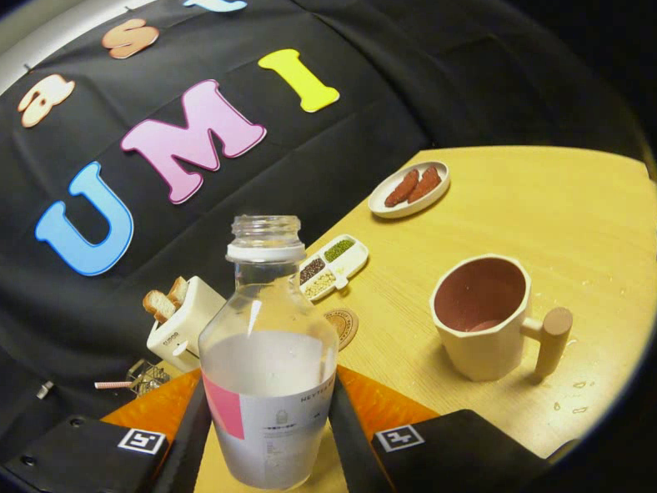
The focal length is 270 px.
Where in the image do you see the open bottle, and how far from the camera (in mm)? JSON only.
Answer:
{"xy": [267, 363], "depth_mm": 89}

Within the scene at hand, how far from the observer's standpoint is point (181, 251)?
62.6 centimetres

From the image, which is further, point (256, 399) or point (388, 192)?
point (388, 192)

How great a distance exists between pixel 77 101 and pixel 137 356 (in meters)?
0.93

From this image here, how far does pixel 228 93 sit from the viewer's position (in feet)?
2.04

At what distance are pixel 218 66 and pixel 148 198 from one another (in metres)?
0.51

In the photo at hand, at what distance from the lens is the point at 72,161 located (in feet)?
1.50

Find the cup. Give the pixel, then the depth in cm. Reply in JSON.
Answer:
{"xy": [480, 316], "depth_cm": 23.2}

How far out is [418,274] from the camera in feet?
1.31

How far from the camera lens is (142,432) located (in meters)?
0.05

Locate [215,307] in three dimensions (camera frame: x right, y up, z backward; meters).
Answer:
(-0.185, -0.117, -0.415)

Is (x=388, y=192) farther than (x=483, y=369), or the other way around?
(x=388, y=192)

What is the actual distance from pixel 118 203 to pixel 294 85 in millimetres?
645

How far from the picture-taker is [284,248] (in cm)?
10.0

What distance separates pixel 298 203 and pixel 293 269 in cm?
66.1

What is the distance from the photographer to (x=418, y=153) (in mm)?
851

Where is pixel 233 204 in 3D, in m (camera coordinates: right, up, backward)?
(-0.241, 0.127, -0.671)

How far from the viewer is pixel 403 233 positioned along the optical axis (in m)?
0.51

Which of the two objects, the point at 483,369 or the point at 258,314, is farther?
the point at 483,369
